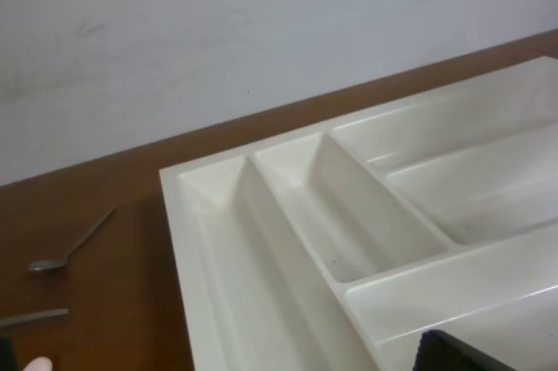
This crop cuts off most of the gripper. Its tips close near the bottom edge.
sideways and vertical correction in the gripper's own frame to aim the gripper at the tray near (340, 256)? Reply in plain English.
The alignment correction needed for the tray near (340, 256) in the gripper frame is 3.9 inches right and 4.7 inches down.

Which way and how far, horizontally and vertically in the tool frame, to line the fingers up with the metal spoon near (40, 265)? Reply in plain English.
To center the metal spoon near (40, 265) on the tool axis, the gripper moves 7.1 inches left and 6.6 inches down.

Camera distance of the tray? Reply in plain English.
From the lens, the tray is about 13.7 inches away.

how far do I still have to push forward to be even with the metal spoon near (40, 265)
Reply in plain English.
Measured along the approach axis, the fingertips are short of the metal spoon near (40, 265) by 11.1 inches.

